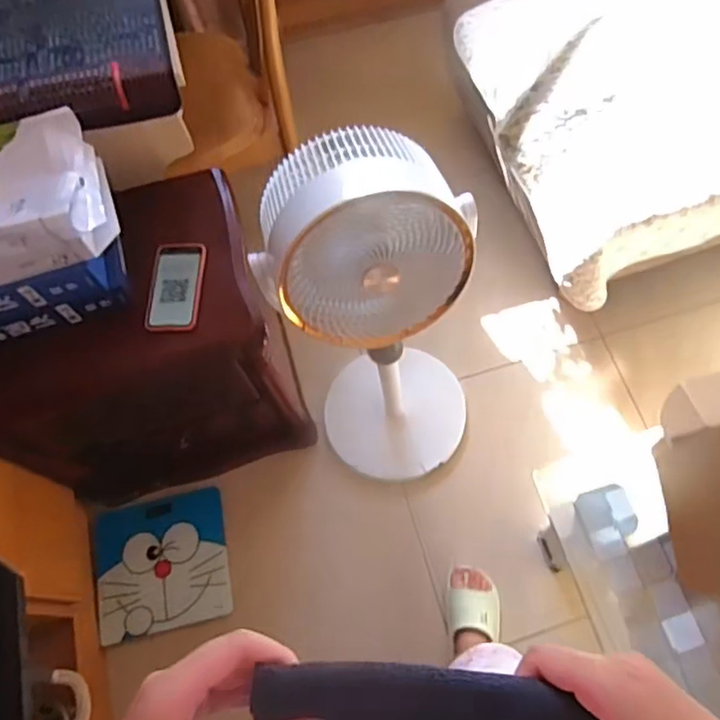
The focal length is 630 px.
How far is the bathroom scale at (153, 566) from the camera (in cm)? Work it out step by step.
Edge pixels: (95, 582), (227, 549)
Real size ≈ 28.8 cm
Size in the image = sqrt((227 - 95)^2 + (582 - 549)^2) = 136 px
Depth = focal length * real size / size in the image = 630 * 28.8 / 136 = 133.4 cm
